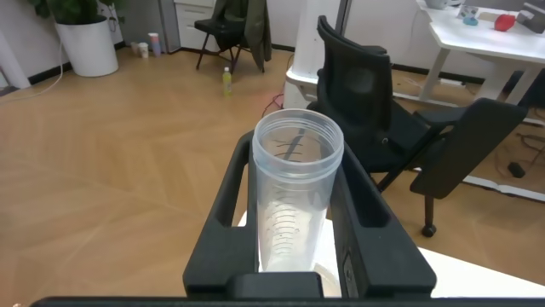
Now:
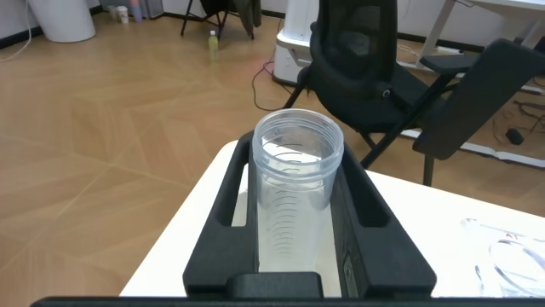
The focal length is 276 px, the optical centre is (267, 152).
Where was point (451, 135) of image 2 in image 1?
[446, 176]
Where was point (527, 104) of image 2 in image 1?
[529, 136]
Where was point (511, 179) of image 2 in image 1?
[513, 213]
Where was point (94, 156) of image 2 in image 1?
[117, 186]
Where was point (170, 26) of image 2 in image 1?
[187, 60]
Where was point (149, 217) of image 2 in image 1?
[167, 246]
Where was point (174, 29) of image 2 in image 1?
[190, 62]
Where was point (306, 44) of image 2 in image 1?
[314, 82]
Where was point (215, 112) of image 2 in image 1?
[228, 145]
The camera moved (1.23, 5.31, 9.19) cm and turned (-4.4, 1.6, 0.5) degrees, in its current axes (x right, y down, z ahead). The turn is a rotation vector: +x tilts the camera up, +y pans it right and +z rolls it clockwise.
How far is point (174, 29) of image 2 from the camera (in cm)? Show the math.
Match in image 1: (190, 62)
Lens distortion: small
Corrected for the turn = (190, 62) rotated by (4.4, -1.6, -0.5) degrees = (178, 38)
Parallax in y = 38 - 29 = 9 px, too small to triangulate
Depth: about 238.2 cm
